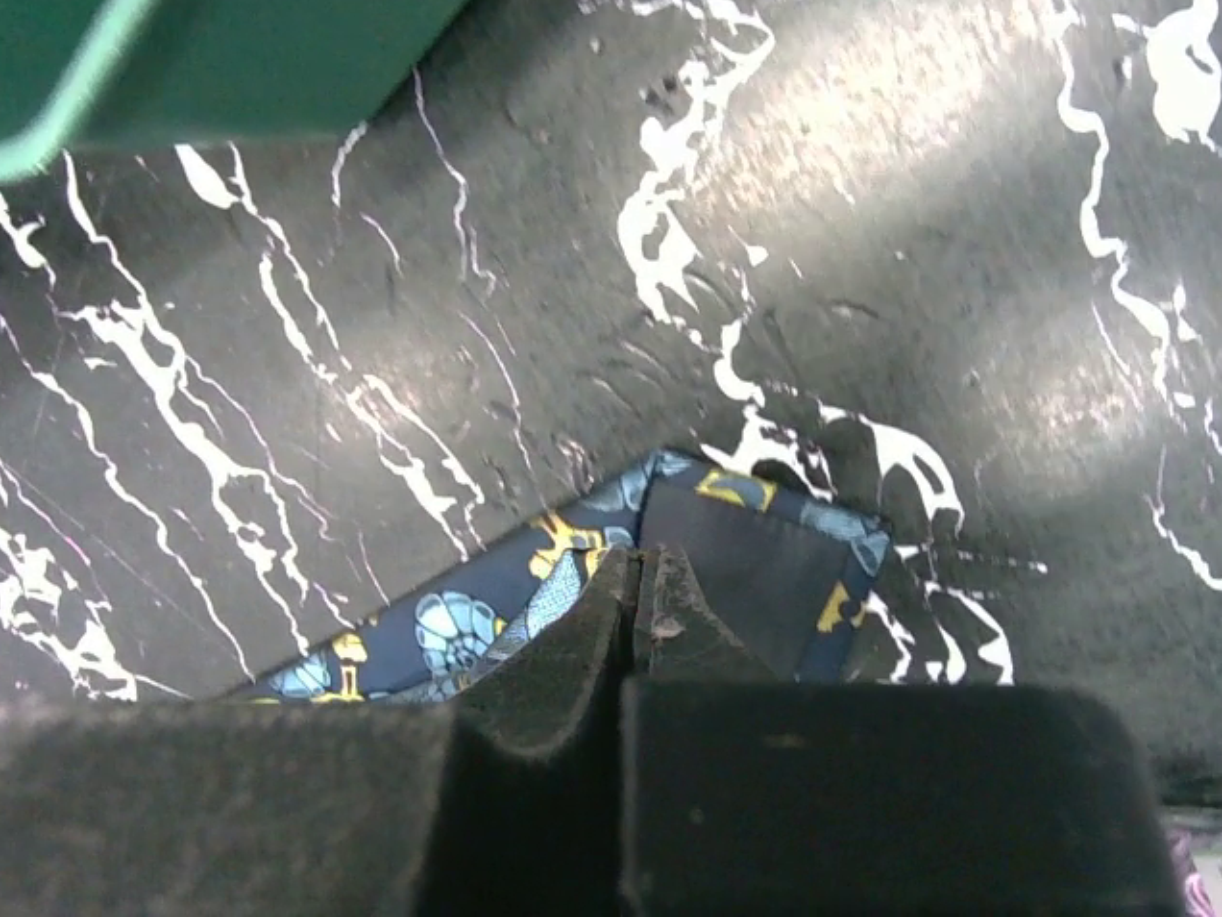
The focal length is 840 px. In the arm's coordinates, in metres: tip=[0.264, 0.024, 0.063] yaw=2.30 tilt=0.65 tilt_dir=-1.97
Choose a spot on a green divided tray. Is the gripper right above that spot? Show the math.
Green divided tray: pixel (16, 75)
Where the gripper would land: (712, 483)
Error right in the picture: about -0.112 m
Error up in the picture: about 0.084 m
Picture right, in the arm's axes = (cos(yaw), sin(yaw)) = (cos(2.30), sin(2.30)) = (-0.666, 0.746)
Picture up, in the arm's axes = (-sin(yaw), cos(yaw)) = (-0.746, -0.666)
Move = error right * picture right + error up * picture up = -0.112 * (-0.666, 0.746) + 0.084 * (-0.746, -0.666) = (0.012, -0.139) m
Goal = tip + move = (0.264, 0.024) + (0.012, -0.139) = (0.276, -0.115) m
Distance to move = sqrt(0.012^2 + (-0.139)^2) = 0.140 m
Lined up (within 0.02 m)? 0.140 >= 0.02, so no
